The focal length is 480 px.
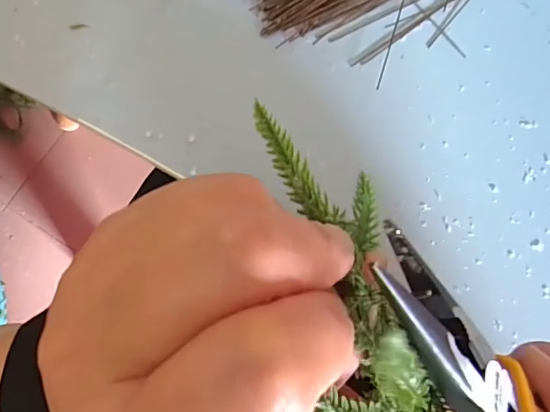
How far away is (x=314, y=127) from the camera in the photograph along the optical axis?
225mm

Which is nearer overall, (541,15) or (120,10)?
(120,10)

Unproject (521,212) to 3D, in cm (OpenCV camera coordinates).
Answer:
(12.4, 0.3, 24.3)

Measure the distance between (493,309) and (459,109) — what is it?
101 mm

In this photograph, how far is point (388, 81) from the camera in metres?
0.231

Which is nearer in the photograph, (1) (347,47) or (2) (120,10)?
(2) (120,10)

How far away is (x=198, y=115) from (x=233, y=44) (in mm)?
37

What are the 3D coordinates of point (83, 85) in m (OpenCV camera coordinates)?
(-0.082, -0.052, 0.204)

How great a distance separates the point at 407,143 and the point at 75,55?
0.513 ft

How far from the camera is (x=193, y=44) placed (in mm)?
212

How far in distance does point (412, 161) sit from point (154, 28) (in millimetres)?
134

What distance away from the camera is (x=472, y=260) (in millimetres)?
239

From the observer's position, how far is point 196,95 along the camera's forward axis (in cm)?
21.3

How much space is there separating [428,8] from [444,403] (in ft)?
0.615

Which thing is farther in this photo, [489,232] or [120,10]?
[489,232]

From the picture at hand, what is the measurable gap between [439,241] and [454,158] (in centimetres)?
4.2

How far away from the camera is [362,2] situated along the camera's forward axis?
0.747 feet

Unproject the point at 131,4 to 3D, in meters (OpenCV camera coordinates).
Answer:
(-0.063, -0.088, 0.208)

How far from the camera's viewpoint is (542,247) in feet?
0.799

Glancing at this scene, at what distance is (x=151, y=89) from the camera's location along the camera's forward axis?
0.688 feet

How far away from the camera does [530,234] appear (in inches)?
9.60
